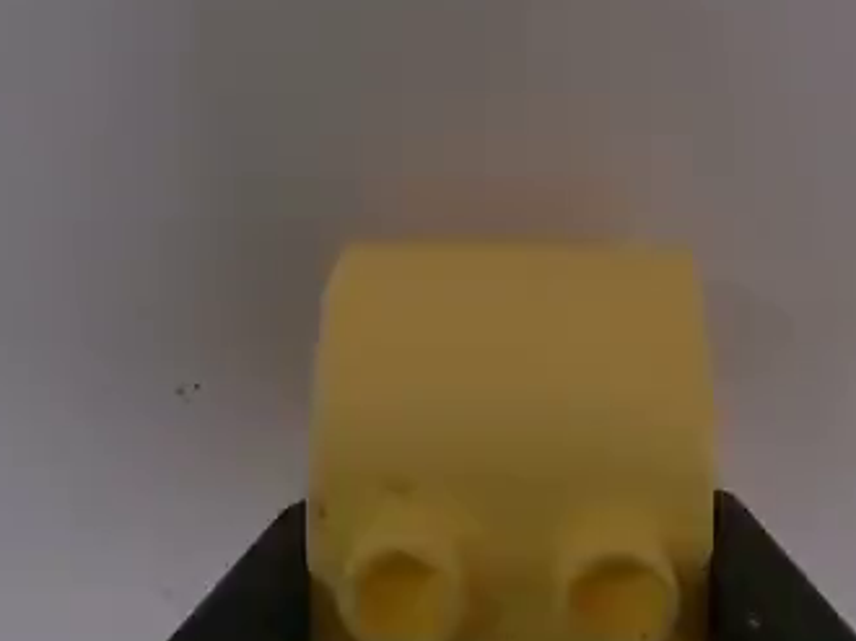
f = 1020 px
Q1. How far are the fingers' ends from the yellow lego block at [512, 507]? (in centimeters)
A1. 1.8

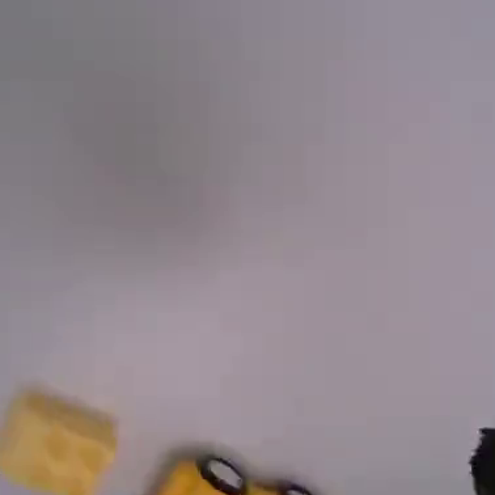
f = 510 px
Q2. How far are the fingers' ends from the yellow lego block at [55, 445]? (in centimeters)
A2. 15.1

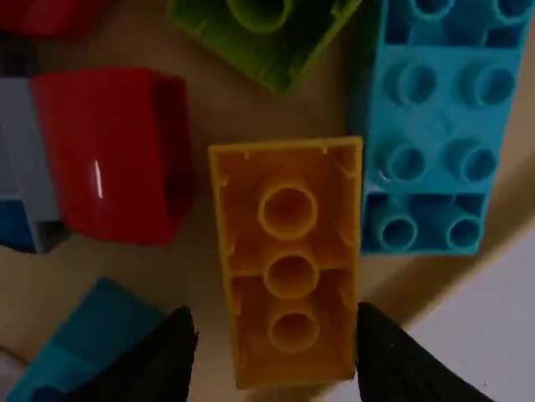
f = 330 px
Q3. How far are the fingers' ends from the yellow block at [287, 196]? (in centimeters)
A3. 4.4

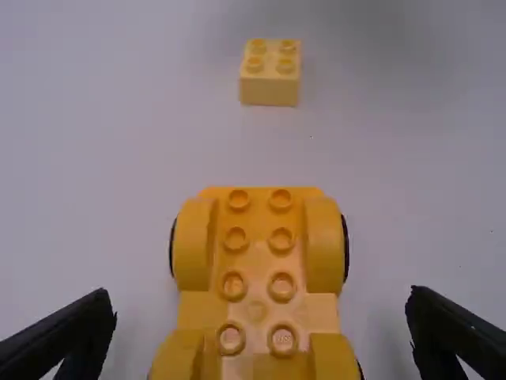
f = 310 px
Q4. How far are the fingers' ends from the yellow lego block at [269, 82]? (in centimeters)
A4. 11.6

